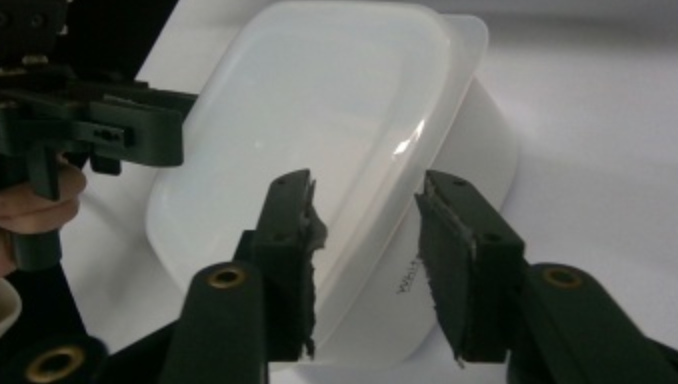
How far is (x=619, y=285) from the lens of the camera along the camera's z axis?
0.124 m

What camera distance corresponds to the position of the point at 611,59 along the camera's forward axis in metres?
0.146

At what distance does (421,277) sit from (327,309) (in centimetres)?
3.9

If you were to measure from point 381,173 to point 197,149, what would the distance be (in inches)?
3.81

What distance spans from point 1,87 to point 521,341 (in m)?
0.236

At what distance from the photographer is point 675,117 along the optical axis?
5.07 inches

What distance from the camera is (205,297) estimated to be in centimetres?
6.5

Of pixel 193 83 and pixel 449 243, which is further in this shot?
pixel 193 83

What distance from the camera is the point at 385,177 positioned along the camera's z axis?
0.358 ft

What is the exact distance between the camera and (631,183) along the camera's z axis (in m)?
0.130

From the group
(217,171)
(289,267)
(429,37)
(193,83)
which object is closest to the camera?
(289,267)

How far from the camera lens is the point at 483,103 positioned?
133mm

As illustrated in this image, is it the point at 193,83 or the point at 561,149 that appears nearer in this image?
the point at 561,149

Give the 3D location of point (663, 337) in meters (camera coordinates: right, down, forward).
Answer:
(0.084, 0.038, 0.114)

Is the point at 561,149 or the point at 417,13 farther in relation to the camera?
the point at 561,149

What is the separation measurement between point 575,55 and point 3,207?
10.75 inches

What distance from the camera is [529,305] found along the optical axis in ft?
0.223

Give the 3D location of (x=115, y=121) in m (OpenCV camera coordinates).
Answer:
(-0.092, -0.029, 0.175)

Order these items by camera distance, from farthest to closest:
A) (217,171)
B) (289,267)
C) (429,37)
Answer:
(217,171)
(429,37)
(289,267)

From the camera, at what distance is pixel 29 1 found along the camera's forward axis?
8.42 inches

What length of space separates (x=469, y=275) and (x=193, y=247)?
10.7 cm

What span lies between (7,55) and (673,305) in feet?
0.963

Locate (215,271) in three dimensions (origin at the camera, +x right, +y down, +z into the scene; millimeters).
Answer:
(-21, 13, 72)
